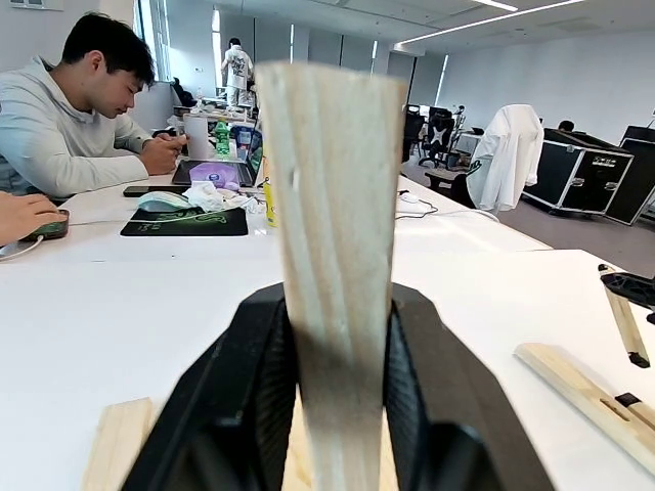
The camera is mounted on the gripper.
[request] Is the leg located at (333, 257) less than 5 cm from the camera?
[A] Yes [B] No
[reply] [B] No
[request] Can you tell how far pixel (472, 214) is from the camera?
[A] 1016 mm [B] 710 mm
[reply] [A] 1016 mm
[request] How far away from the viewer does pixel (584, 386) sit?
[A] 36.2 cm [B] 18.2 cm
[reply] [A] 36.2 cm
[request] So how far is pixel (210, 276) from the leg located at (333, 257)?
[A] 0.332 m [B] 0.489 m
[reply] [B] 0.489 m
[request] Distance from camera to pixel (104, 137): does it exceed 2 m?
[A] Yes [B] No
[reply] [B] No
